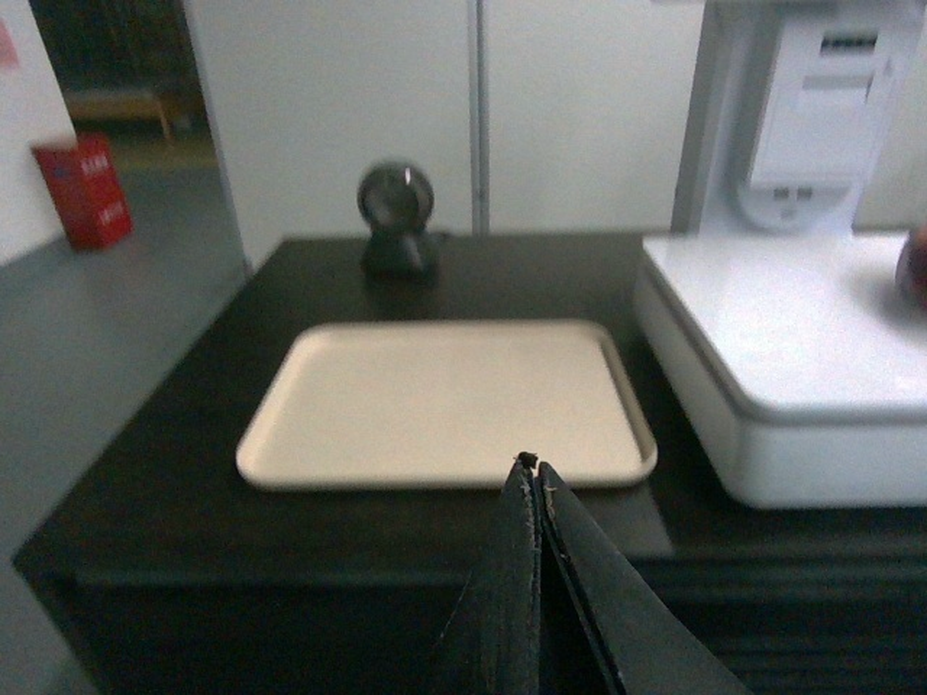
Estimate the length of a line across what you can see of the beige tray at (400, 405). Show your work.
True span ≈ 30.5 cm
Endpoints: (259, 407), (635, 402)
Apparent span = √((635 - 259)² + (407 - 402)²) = 376 px
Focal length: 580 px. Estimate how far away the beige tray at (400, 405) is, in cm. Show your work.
Depth = focal length × true span / apparent span = 580 × 30.5 / 376 = 47.0 cm
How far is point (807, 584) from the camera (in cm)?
35.0
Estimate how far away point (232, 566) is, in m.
0.358
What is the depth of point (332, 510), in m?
0.390
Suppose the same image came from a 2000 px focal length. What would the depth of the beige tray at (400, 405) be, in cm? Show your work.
Depth = focal length × true span / apparent span = 2000 × 30.5 / 376 = 162.2 cm
